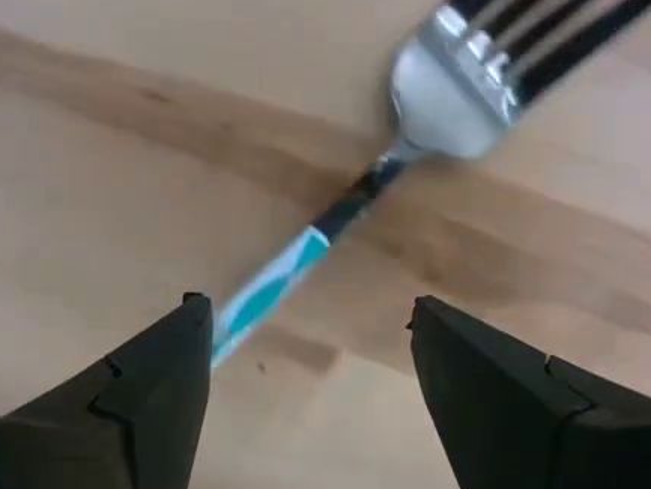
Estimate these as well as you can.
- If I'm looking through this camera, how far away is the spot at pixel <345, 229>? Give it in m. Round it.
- I'd estimate 0.12 metres.
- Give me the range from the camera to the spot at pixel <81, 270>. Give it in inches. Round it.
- Somewhere near 5 inches.
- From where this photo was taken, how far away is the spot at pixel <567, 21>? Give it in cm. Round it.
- Its depth is about 11 centimetres.
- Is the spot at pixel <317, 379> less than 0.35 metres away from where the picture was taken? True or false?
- true
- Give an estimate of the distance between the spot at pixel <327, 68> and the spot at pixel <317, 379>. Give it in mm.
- Straight line: 86 millimetres.
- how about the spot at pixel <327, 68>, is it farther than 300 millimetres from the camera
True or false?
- false
